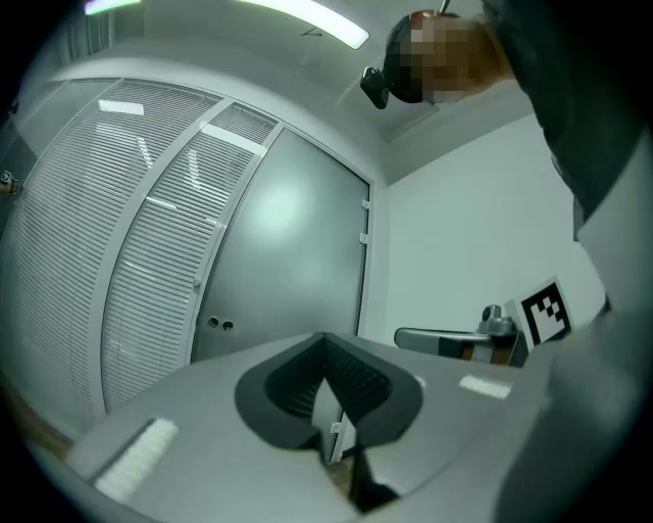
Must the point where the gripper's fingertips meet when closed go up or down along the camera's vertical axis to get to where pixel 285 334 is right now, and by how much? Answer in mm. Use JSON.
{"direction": "down", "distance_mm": 286}

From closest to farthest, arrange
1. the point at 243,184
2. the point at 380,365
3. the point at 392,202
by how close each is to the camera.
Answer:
1. the point at 380,365
2. the point at 243,184
3. the point at 392,202

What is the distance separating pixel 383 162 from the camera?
1.488 m

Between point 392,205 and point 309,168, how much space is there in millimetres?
760

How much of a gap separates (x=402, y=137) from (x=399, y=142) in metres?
0.093

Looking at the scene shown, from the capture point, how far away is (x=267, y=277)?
655 mm

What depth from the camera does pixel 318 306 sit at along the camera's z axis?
0.768 meters

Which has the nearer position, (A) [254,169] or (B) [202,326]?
(B) [202,326]

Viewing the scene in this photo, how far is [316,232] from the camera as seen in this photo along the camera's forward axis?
84.5 cm

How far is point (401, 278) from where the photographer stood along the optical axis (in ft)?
3.203

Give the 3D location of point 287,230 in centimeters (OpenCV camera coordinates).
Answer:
(-19.8, -14.8, 74.6)

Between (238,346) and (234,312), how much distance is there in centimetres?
14.5

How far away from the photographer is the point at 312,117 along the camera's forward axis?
1.018 meters

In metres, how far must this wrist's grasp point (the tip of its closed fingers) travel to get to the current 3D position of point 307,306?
0.657

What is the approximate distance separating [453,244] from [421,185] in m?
0.562

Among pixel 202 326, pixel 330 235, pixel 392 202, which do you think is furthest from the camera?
pixel 392 202

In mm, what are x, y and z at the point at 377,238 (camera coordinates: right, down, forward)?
(370, -159, 1097)

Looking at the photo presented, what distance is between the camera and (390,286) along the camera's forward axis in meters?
1.032

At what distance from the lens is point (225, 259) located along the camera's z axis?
1.855ft

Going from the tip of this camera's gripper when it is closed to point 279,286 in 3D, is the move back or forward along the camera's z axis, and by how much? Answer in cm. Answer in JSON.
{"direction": "forward", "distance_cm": 56.5}

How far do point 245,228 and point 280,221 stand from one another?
0.173m

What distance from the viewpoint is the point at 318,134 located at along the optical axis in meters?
1.009

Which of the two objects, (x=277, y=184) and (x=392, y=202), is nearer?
(x=277, y=184)

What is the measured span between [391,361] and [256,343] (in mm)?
674

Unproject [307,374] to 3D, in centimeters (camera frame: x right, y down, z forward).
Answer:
(-1.2, 6.9, 8.0)

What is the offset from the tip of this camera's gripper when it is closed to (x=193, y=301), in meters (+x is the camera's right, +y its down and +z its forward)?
(-0.506, 0.103, 0.348)
